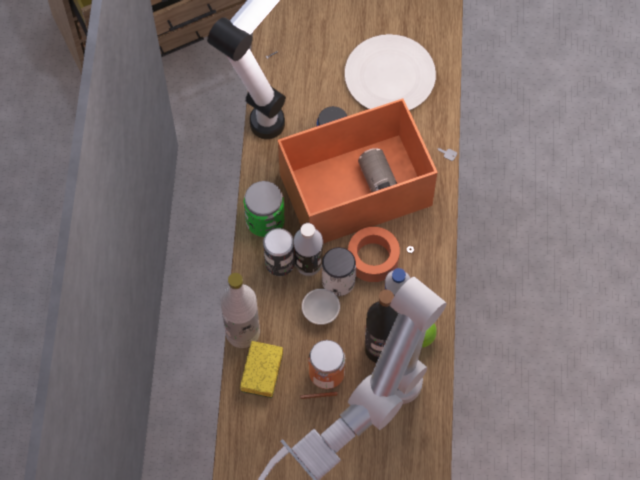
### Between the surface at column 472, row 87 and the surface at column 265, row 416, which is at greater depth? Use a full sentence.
Comparing the surface at column 472, row 87 with the surface at column 265, row 416, the object at greater depth is the surface at column 472, row 87.

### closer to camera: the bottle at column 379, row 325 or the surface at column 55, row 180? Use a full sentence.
Measured from the camera, the closer of the bottle at column 379, row 325 and the surface at column 55, row 180 is the bottle at column 379, row 325.

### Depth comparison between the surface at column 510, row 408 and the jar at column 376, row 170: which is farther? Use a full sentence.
Given the surface at column 510, row 408 and the jar at column 376, row 170, the farther one from the lens is the surface at column 510, row 408.

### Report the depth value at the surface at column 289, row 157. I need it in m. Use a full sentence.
Measured from the camera, the surface at column 289, row 157 is 3.45 meters away.

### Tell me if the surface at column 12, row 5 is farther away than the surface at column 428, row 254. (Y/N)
Y

